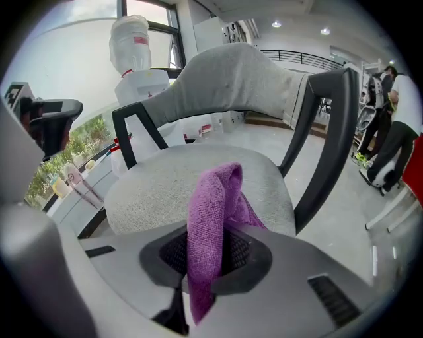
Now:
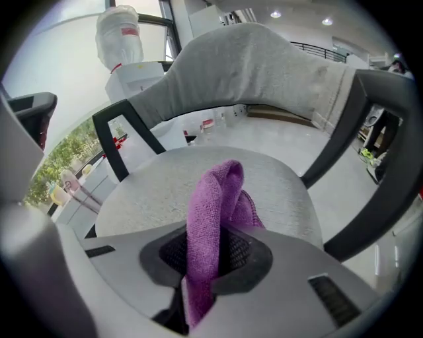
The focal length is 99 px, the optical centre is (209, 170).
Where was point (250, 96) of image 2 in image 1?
[238, 104]
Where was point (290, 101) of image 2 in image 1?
[268, 107]
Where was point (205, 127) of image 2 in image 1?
[204, 132]
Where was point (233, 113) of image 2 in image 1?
[231, 119]
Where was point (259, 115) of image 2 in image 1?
[255, 122]
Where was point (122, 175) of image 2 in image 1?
[131, 164]
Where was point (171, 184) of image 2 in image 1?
[175, 167]
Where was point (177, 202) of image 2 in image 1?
[179, 177]
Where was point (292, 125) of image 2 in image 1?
[287, 132]
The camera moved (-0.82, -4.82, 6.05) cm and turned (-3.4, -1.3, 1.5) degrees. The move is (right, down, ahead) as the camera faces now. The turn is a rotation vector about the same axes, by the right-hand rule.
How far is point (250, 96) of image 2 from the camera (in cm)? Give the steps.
Same point in image 1: (238, 104)
Lens distortion: too large to triangulate
Depth ≈ 22.0 cm
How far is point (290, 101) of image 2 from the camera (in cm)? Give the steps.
Same point in image 1: (268, 107)
Lens distortion: too large to triangulate
Depth ≈ 15.1 cm
